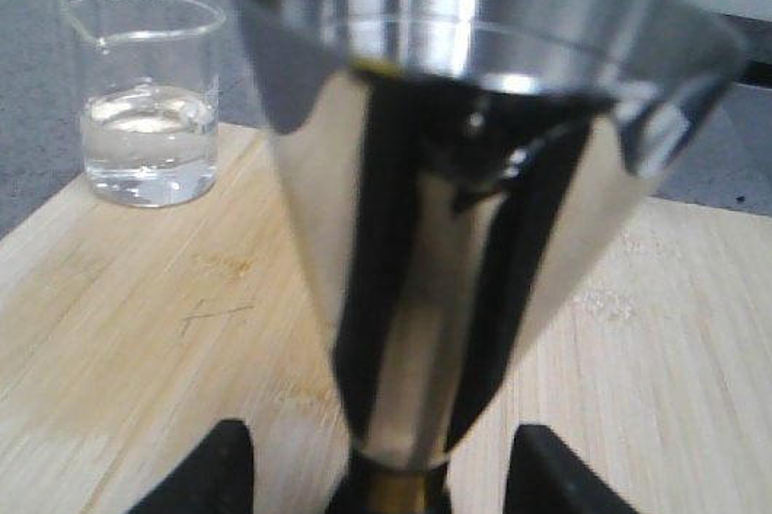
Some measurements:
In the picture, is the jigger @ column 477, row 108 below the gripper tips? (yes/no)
no

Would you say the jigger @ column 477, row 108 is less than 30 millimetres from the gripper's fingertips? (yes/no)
no

